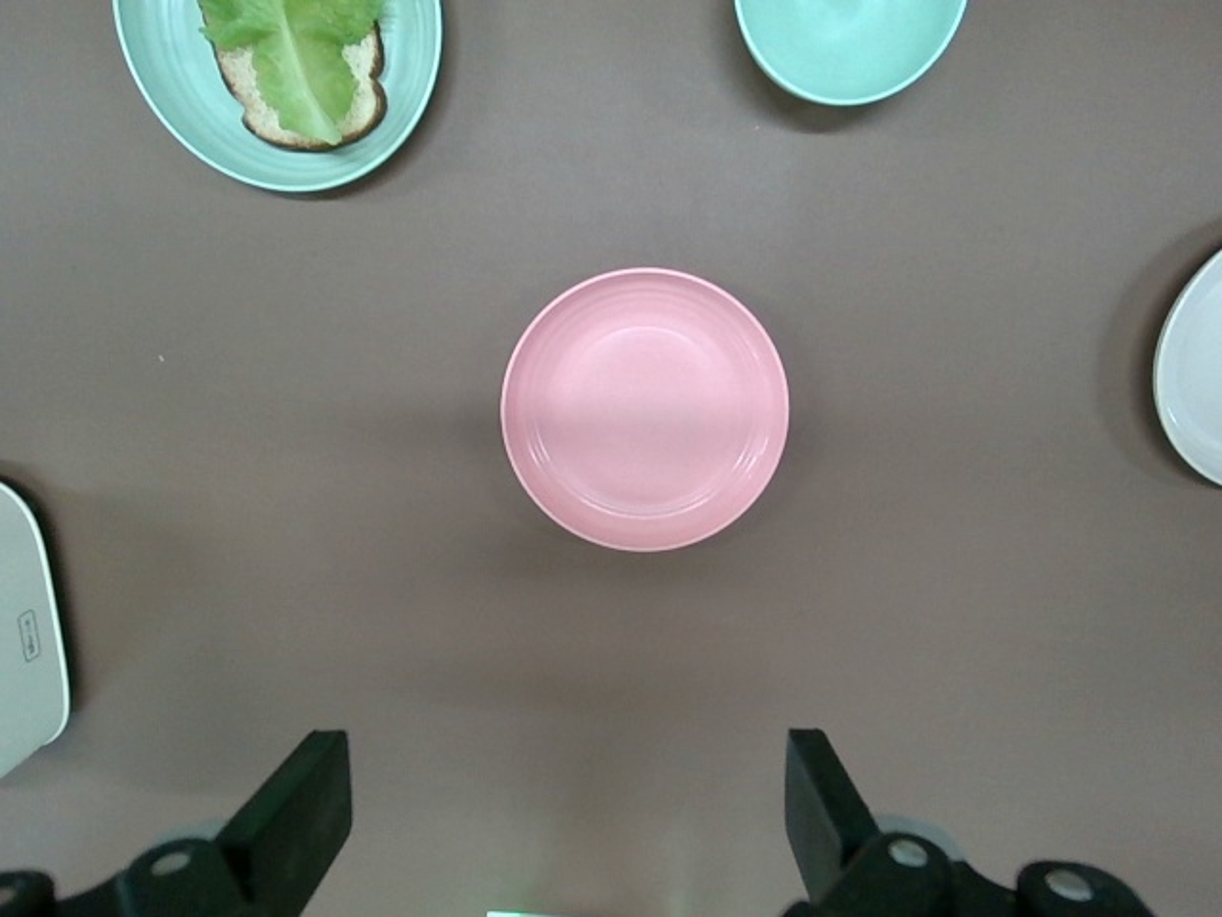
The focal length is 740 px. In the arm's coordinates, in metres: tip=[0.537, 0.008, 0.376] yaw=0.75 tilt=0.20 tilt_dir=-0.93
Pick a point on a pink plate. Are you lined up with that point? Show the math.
Pink plate: at (646, 396)
Spot straight below the gripper: (613, 401)
Error right in the image ≈ 0.024 m
Error up in the image ≈ 0.004 m
Image right, in the arm's axes = (cos(yaw), sin(yaw)) = (cos(0.75), sin(0.75)) = (0.732, 0.682)
Image up, in the arm's axes = (-sin(yaw), cos(yaw)) = (-0.682, 0.732)
Move = error right × image right + error up × image up = 0.024 × (0.732, 0.682) + 0.004 × (-0.682, 0.732) = (0.015, 0.019) m
Target = tip + move = (0.537, 0.008) + (0.015, 0.019) = (0.552, 0.027) m
Length of the move = √(0.015² + 0.019²) = 0.024 m
Lined up (within 0.02 m)? 0.024 ≥ 0.02, so no
